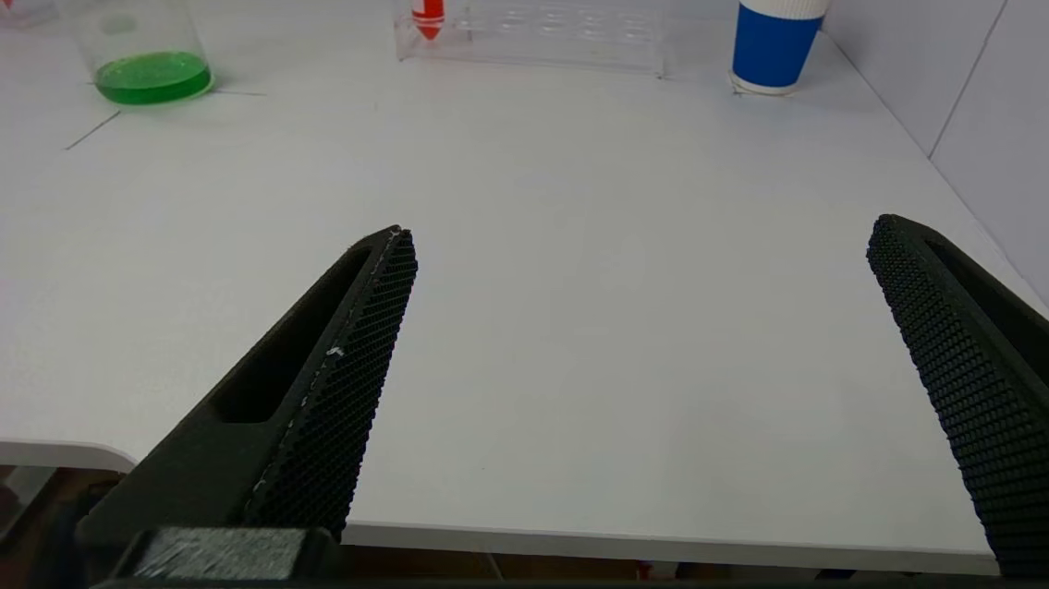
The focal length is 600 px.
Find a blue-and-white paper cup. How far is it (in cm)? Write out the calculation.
Location: (782, 10)
Edges: (737, 25), (814, 34)
Span in pixels = √((814 − 737)² + (34 − 25)²) = 78 px
True span ≈ 6.2 cm
Depth = focal length × true span / span in pixels = 600 × 6.2 / 78 = 47.7 cm
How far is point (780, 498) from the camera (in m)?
0.231
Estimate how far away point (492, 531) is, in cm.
21.3
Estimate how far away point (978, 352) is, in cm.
8.9
